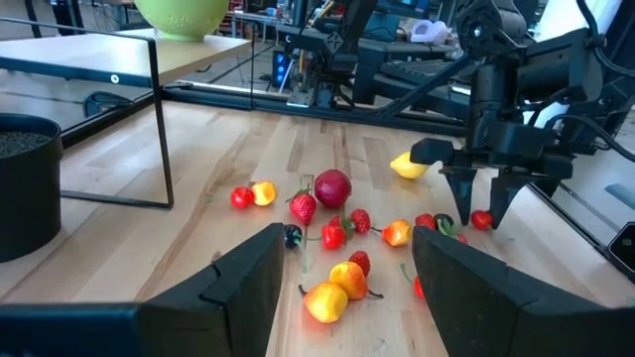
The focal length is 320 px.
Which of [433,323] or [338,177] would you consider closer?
[433,323]

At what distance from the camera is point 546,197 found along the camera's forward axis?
52.5 centimetres

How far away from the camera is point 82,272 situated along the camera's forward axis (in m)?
0.282

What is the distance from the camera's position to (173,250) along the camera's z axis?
32.0 cm

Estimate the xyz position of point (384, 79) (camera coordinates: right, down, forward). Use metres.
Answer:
(0.171, -0.273, 0.859)

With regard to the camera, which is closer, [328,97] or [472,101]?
[472,101]

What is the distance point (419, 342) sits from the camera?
0.264 metres

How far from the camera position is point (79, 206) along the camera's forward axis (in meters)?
0.358

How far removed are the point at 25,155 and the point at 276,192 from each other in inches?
9.48

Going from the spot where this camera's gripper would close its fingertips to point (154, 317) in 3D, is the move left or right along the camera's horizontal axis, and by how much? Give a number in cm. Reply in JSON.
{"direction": "left", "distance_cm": 3.0}

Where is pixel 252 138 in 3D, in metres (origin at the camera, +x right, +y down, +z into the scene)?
(-0.122, -0.078, 0.578)

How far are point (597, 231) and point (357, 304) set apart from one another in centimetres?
40.9

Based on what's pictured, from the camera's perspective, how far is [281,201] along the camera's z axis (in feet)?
1.380

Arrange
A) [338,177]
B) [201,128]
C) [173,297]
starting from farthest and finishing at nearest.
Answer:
[201,128]
[338,177]
[173,297]

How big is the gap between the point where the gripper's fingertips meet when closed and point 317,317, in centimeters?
17.7

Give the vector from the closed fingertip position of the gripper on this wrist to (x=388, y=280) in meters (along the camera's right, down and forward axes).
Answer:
(0.058, 0.079, 0.211)

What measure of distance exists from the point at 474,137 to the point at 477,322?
13.25 inches

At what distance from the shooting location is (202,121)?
61.6 centimetres

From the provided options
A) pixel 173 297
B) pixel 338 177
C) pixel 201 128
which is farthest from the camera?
pixel 201 128

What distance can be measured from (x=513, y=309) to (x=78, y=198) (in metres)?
0.440

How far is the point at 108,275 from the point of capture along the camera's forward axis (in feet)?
0.929

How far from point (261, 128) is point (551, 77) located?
0.459 metres

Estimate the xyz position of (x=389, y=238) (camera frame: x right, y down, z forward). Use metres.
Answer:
(0.078, 0.064, 0.364)

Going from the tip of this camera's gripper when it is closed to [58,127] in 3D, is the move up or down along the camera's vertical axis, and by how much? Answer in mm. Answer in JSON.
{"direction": "up", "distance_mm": 71}

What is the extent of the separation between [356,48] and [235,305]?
702 mm

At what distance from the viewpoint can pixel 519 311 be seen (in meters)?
0.058

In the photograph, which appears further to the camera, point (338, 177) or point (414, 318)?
point (338, 177)
